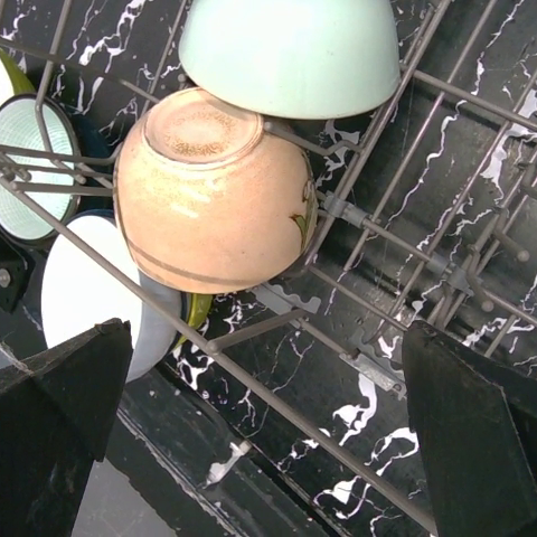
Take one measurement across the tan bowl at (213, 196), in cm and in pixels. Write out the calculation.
True span ≈ 10.3 cm
Edge pixels: (119, 158), (306, 241)
Span in the image = √((306 − 119)² + (241 − 158)²) = 205 px
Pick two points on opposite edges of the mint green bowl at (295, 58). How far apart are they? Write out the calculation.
True span ≈ 10.8 cm
Edge pixels: (181, 59), (398, 59)
Span in the image = 398 − 181 = 217 px
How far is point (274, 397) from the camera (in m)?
0.195
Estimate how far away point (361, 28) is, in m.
0.220
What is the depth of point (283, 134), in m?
0.239
